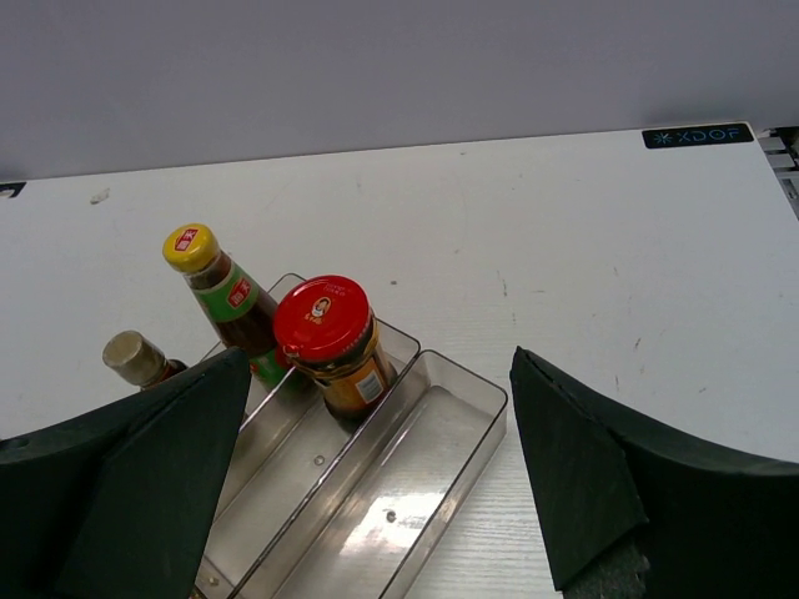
1. How much do the fingers need to go left or right to get in line with the tall yellow-capped bottle @ (225, 300)? In millimetres, please.
113 left
2. is there a small yellow-capped bottle here
yes
